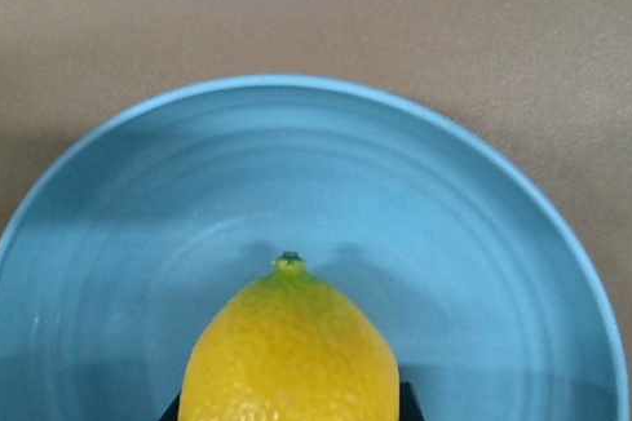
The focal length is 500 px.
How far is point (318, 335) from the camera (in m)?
0.118
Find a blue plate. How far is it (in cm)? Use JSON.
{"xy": [147, 246], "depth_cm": 15.7}
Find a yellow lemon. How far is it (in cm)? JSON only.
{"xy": [290, 389], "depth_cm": 10.9}
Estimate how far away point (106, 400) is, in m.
0.168
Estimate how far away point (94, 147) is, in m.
0.138
